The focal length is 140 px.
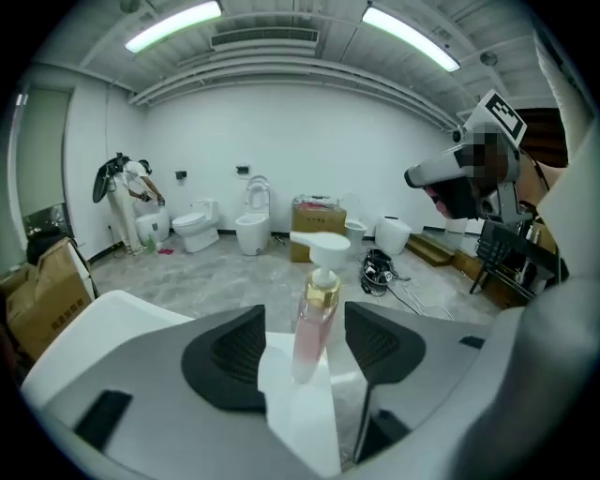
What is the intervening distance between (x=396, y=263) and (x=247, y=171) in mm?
2566

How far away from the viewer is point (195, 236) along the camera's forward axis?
1.616m

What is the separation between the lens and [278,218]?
2.279 metres

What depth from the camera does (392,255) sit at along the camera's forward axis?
199.3cm

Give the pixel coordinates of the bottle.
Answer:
[312, 322]

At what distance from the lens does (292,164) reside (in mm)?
1970

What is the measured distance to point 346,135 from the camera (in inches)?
71.73

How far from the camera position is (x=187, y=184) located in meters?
1.909

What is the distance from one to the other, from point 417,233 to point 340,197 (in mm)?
1959

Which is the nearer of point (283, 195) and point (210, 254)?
point (210, 254)

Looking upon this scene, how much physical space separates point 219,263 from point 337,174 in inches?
81.24

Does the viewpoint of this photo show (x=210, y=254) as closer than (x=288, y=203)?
Yes

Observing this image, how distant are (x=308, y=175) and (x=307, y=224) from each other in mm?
984

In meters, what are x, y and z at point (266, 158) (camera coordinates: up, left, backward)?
(1.188, 0.523, -1.916)

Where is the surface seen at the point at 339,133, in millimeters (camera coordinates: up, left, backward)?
(1585, -574, -1810)

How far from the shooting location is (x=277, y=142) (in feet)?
5.994

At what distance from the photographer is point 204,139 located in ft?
5.536
